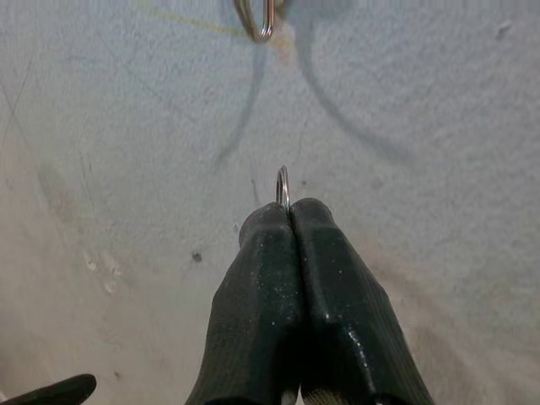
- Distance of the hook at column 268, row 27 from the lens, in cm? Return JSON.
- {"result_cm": 14.1}
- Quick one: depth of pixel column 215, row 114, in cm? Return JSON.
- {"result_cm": 17.4}
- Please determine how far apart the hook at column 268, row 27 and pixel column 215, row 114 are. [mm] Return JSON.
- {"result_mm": 51}
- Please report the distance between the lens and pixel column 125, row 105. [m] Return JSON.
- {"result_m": 0.212}
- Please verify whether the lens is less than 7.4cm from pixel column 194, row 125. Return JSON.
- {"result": false}
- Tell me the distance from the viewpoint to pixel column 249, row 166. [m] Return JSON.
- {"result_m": 0.174}
